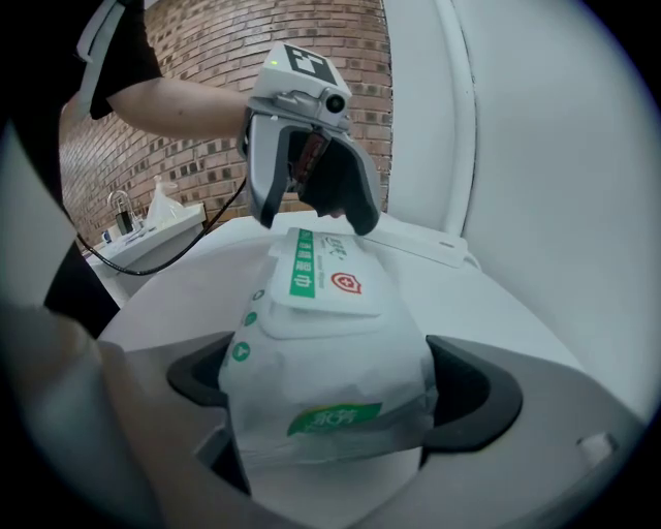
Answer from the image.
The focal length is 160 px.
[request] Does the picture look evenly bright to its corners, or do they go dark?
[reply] The corners go dark
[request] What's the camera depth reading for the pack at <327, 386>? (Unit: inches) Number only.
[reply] 2.2
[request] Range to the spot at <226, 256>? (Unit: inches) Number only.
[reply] 10.5
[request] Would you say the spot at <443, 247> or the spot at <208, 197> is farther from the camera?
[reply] spot at <208, 197>
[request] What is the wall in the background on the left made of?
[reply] Brick
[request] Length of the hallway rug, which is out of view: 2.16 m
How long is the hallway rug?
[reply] 2.16 m
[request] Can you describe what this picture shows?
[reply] A gripper's dark-tipped jaws hold a white and green soft pack over a white surface, while a person's arm reaches in with another grey and white gripper in front of a brick wall.
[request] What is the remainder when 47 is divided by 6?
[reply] The remainder is 5, because 6 times 7 is 42.
